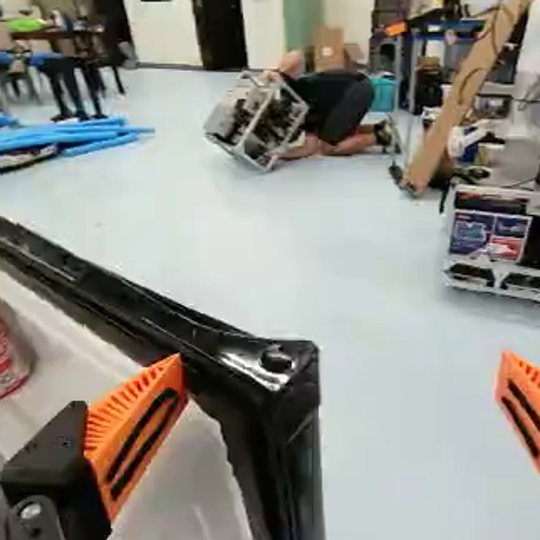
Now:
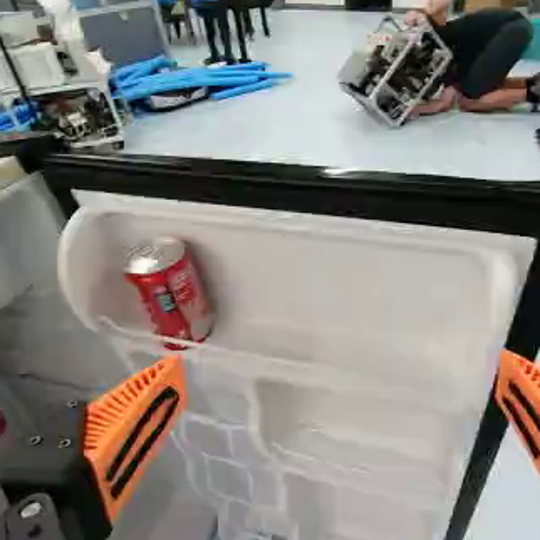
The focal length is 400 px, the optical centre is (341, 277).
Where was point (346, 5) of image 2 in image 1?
[202, 66]
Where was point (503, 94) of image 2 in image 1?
[358, 139]
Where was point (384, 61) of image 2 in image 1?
[247, 113]
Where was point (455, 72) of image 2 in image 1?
[313, 122]
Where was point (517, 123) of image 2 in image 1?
[372, 162]
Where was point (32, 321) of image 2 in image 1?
out of view
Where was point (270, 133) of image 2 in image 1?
[137, 185]
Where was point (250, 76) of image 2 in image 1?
[108, 131]
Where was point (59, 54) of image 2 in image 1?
out of view
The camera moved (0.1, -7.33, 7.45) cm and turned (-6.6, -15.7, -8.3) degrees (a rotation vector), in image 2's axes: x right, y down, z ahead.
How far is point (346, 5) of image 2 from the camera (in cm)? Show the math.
Match in image 1: (202, 66)
Lens distortion: small
Corrected for the turn = (202, 66) rotated by (6.6, 15.7, 8.3) degrees = (346, 4)
Parallax in y = 4 − 5 = -1 px, too small to triangulate
Estimated depth ≈ 615.8 cm
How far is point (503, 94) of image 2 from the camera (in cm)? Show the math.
Match in image 1: (358, 139)
Lens distortion: small
Corrected for the turn = (358, 139) rotated by (6.6, 15.7, 8.3) degrees = (502, 88)
Parallax in y = 88 − 94 = -6 px, too small to triangulate
Estimated depth ≈ 255.5 cm
